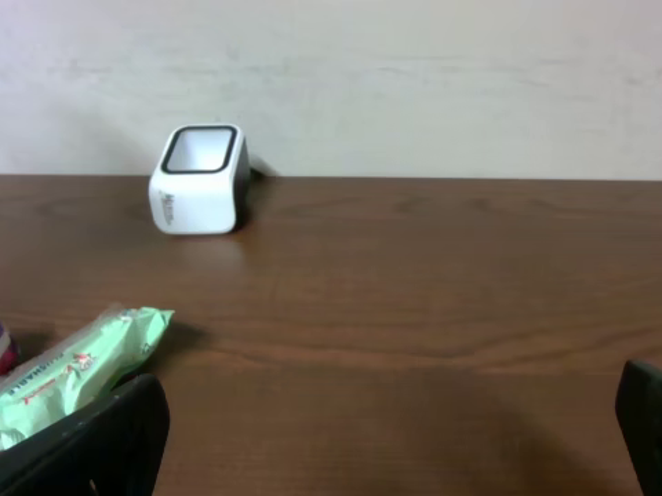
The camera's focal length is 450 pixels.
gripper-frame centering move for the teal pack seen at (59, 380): 19.2 cm left, 11.1 cm down.
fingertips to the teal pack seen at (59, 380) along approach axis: 13.3 cm.
